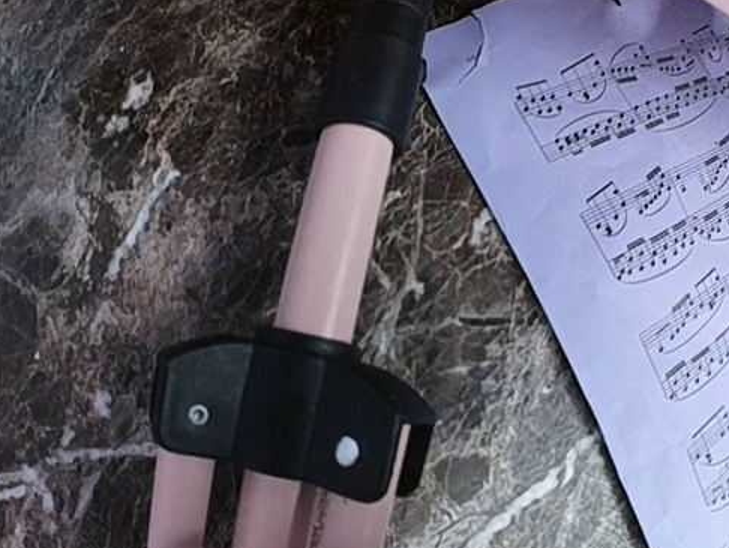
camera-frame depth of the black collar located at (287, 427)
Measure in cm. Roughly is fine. 10 cm
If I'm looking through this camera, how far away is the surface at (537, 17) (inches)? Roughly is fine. 7 in
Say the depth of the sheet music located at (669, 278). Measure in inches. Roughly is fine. 6 in
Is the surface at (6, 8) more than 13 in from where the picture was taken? no
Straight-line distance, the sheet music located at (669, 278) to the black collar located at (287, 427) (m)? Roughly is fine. 0.14 m
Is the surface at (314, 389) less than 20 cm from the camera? yes
